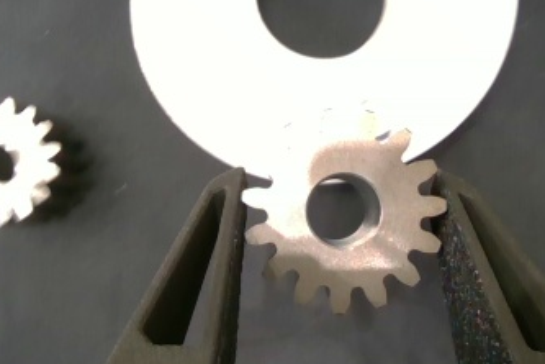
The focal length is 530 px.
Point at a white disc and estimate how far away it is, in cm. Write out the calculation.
Position in the image: (233, 82)
Edge pixels: (135, 42), (509, 42)
Size in pixels = 509 − 135 = 374 px
Actual size ≈ 13.5 cm
Distance = focal length × actual size / size in pixels = 530 × 13.5 / 374 = 19.1 cm
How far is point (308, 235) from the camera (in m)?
0.106
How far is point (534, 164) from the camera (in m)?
0.192
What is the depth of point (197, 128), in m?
0.195
